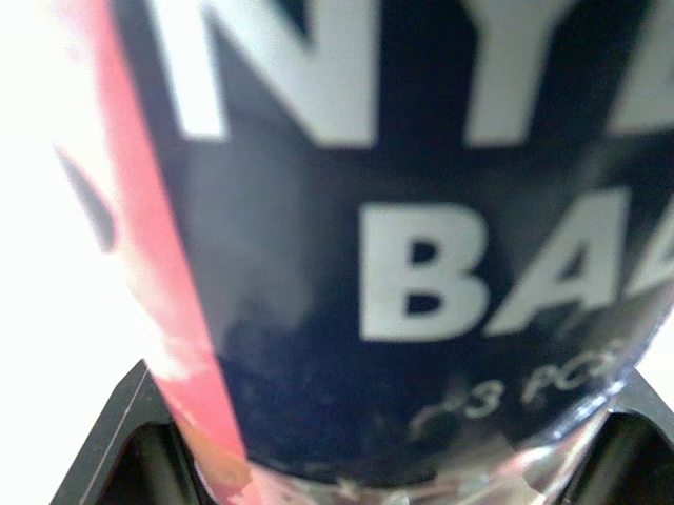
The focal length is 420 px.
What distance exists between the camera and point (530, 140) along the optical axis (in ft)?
0.126

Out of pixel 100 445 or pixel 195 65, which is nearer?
pixel 195 65

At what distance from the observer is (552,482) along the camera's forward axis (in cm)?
6.4

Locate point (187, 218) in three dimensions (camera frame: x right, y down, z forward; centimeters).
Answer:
(-1.6, -0.3, 4.5)

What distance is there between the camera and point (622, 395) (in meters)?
0.061

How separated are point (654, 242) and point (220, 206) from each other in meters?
0.048

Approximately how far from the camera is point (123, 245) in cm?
5.0

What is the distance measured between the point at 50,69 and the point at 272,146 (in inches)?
0.95

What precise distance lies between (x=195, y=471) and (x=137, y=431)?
1.5 cm

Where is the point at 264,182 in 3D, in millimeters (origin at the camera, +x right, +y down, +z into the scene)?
(-7, -7, 41)

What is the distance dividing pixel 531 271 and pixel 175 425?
0.182 feet

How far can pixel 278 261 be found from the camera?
0.045 meters

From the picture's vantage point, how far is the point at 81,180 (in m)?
0.048

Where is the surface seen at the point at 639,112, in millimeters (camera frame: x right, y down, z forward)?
(28, -13, 38)

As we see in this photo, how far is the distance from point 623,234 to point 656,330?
21 mm

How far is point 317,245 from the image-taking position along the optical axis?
44 millimetres

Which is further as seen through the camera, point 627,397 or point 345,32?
point 627,397

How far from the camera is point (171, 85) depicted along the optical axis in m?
0.039

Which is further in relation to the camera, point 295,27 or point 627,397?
point 627,397

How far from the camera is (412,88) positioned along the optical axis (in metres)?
0.037
